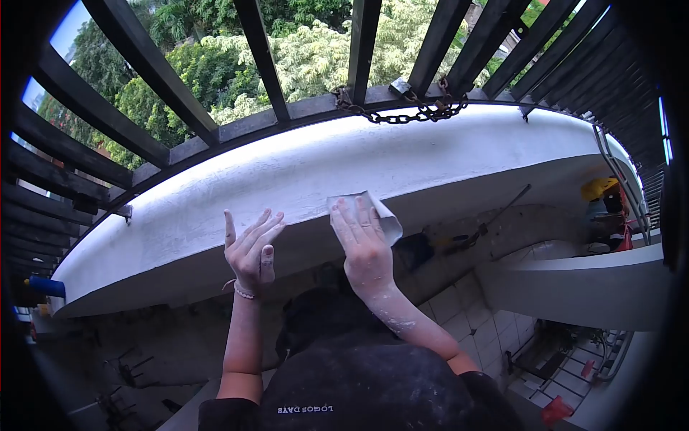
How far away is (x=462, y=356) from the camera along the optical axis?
0.293 metres

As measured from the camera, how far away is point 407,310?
1.074 ft

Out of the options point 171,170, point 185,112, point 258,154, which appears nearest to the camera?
point 185,112

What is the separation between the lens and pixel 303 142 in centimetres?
40.1

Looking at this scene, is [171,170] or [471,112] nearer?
[171,170]

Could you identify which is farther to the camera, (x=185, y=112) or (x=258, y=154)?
(x=258, y=154)

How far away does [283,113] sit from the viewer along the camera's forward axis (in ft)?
0.924

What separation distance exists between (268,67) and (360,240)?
10.31 inches

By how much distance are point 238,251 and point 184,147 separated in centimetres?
20.6

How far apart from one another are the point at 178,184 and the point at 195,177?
4.9 cm

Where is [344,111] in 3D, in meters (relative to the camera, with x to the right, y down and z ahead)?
(0.005, -0.157, 0.308)

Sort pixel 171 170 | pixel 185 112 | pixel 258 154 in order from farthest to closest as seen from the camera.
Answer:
pixel 258 154 → pixel 171 170 → pixel 185 112

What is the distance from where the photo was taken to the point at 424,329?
0.317 metres

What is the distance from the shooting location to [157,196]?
37.6 cm

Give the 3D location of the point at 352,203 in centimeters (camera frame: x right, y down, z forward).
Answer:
(1.8, -1.9, 36.4)

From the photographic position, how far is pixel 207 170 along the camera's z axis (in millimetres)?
389

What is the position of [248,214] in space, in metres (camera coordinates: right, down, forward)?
(-0.164, -0.001, 0.365)

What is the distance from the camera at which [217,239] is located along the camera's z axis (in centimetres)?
35.4

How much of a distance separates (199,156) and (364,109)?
0.933 feet

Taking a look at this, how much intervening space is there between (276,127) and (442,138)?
33.2cm

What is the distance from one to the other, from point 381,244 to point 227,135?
0.293 metres

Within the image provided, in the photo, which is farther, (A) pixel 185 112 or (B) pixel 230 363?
(B) pixel 230 363

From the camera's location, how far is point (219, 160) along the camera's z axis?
1.296ft
